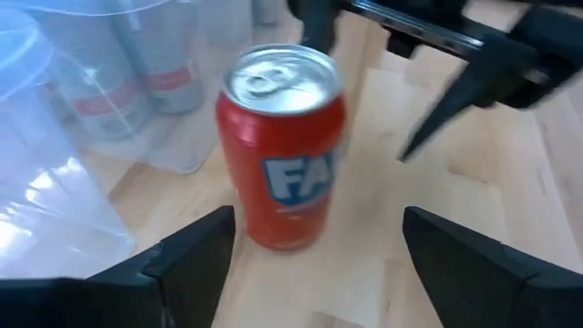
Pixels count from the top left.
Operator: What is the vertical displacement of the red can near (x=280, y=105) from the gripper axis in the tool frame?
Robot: up: 3.8 cm
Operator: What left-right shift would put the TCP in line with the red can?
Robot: left: 1.6 cm
